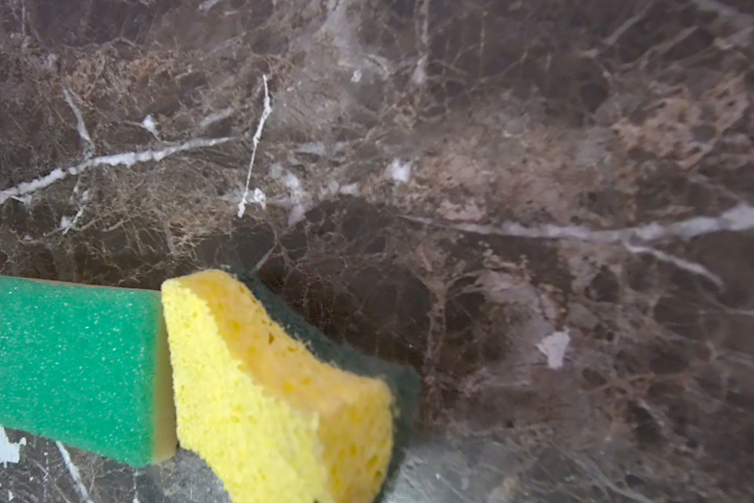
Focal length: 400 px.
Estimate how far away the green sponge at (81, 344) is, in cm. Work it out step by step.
Physical span ≈ 6.8 cm
Opposite edges: (71, 446), (87, 284)
Apparent span = √((87 − 71)² + (446 − 284)²) = 163 px
Distance = focal length × physical span / apparent span = 400 × 6.8 / 163 = 16.7 cm
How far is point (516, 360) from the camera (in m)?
0.133
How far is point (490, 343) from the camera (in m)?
0.136
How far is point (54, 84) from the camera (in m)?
0.217
